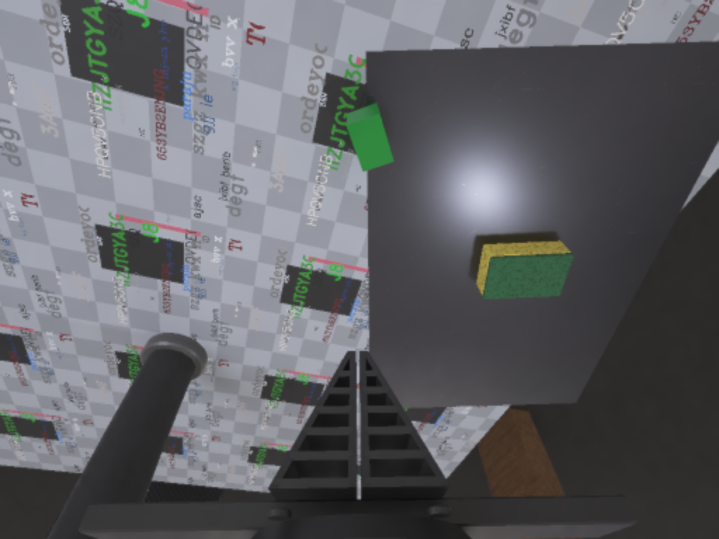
Tell me which is closer to the gripper: the sponge seen at 523,270 or the block seen at 368,138.

The block.

Distance the end effector must still advance to draw level with the surface at 197,285?

About 0.26 m.

How far is the surface at 197,285 displaced sideways from the gripper fingers?

0.21 m left.

Sideways move to line up with the surface at 297,251, please.

0.07 m left.

